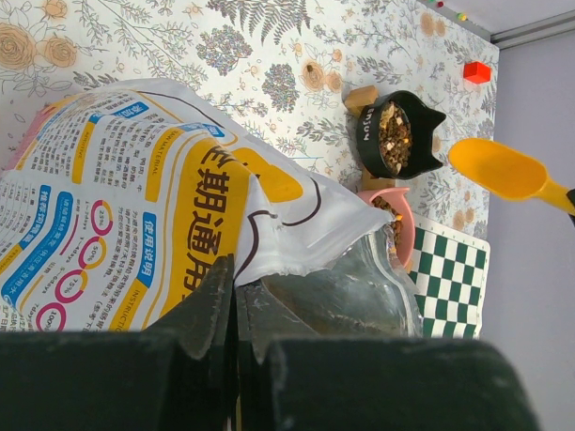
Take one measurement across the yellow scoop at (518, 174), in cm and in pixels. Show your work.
Physical size ≈ 6.1 cm
Edge pixels: (507, 199), (527, 155)
Apparent size = sqrt((527 - 507)^2 + (199 - 155)^2) = 48 px
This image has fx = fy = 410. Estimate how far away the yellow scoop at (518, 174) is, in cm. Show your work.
Distance from the camera = focal length * physical size / apparent size = 410 * 6.1 / 48 = 52.1 cm
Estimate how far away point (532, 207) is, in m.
0.79
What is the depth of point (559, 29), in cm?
74.6
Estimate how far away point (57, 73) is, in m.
0.37
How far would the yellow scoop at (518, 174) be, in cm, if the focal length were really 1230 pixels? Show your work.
Distance from the camera = focal length * physical size / apparent size = 1230 * 6.1 / 48 = 156.3 cm
